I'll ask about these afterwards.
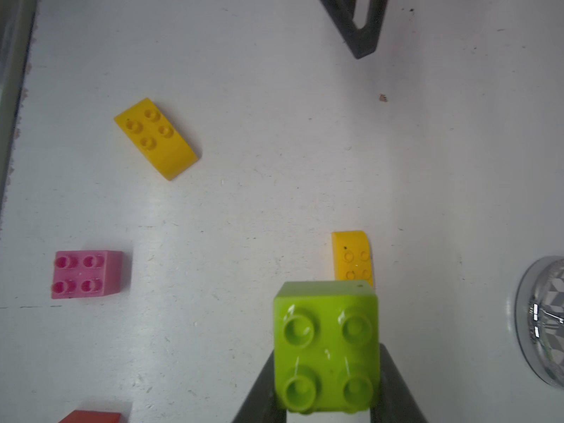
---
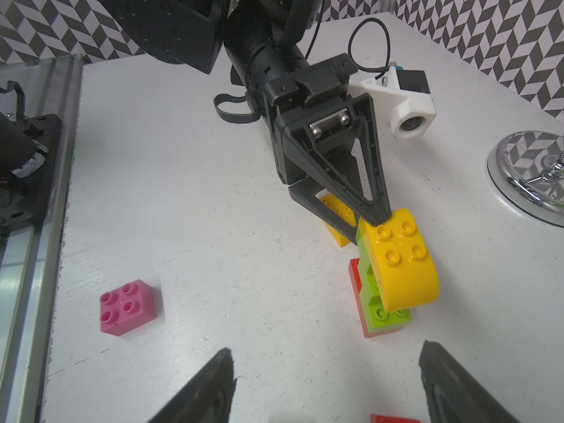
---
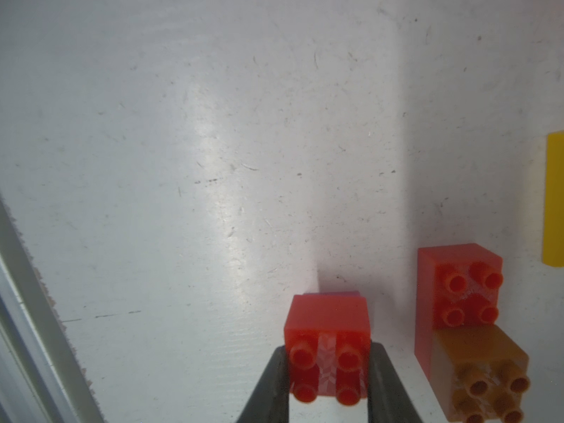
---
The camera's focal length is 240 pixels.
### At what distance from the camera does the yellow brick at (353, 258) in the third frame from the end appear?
around 21.6 cm

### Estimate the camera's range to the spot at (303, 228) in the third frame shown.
around 12.0 cm

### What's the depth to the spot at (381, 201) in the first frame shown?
around 25.3 cm

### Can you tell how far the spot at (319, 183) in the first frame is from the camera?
around 24.6 cm

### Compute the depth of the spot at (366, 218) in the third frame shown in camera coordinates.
around 11.7 cm

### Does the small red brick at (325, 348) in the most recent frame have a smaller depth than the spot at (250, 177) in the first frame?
yes

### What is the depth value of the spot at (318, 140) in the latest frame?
around 11.1 cm

